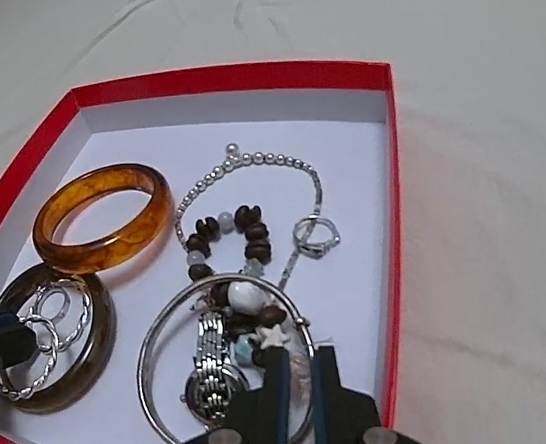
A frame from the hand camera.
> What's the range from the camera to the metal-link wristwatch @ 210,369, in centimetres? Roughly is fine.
I'd say 14 cm.
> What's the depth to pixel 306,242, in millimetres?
Estimated at 178 mm.
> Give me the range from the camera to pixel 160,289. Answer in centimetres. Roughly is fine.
Roughly 18 cm.
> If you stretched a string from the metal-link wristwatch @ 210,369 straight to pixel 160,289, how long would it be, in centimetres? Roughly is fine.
I'd say 5 cm.
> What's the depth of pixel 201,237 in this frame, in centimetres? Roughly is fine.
It's roughly 19 cm from the lens.
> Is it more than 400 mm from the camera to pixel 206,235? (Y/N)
N.
